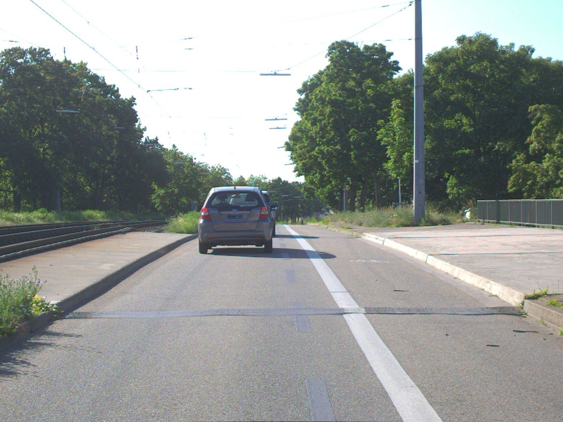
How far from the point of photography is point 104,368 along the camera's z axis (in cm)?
1001

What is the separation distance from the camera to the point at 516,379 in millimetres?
9675

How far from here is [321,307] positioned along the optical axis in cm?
1488

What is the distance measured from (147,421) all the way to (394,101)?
61.3 m

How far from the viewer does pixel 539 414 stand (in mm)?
8205

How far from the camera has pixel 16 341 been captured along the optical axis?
11129mm

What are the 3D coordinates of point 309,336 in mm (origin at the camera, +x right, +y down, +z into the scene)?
(287, 1261, 12161)

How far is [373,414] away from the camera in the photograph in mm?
8072

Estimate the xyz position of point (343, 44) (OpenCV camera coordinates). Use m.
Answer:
(3.64, -9.67, 70.37)

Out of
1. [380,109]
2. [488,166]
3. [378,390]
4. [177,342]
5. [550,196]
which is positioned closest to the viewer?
[378,390]

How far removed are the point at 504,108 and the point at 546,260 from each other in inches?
1614

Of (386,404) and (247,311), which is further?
(247,311)

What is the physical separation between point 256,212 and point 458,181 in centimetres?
4695

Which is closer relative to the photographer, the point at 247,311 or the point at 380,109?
the point at 247,311

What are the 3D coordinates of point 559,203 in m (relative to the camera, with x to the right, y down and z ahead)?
(9.10, -0.24, 39.49)

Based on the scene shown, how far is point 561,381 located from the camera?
31.6 feet

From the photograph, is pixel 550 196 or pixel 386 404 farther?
pixel 550 196

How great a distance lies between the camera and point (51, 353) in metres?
10.8

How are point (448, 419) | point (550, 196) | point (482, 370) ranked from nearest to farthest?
1. point (448, 419)
2. point (482, 370)
3. point (550, 196)

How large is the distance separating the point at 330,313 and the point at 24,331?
13.5 feet

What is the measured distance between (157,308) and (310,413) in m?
6.73

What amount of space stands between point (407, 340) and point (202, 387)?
333 centimetres

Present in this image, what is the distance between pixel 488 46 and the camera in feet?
204
